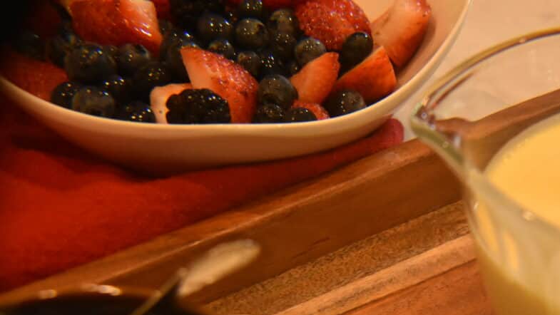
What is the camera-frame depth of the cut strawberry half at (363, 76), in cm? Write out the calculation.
Opposite edges: (335, 88), (384, 49)
True size parallel to the image plane ≈ 2.5 cm
Apparent size = √((384 - 335)² + (88 - 49)²) = 63 px
Focal length ≈ 1660 px
Depth = focal length × true size / apparent size = 1660 × 2.5 / 63 = 65.9 cm
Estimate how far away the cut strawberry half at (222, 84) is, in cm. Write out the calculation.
Opposite edges: (180, 50), (253, 115)
True size parallel to the image plane ≈ 3.9 cm
Apparent size = √((253 - 180)² + (115 - 50)²) = 98 px
Depth = focal length × true size / apparent size = 1660 × 3.9 / 98 = 66.1 cm
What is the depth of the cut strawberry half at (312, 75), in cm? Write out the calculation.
Opposite edges: (298, 98), (339, 62)
True size parallel to the image plane ≈ 2.2 cm
Apparent size = √((339 - 298)² + (98 - 62)²) = 55 px
Depth = focal length × true size / apparent size = 1660 × 2.2 / 55 = 66.4 cm
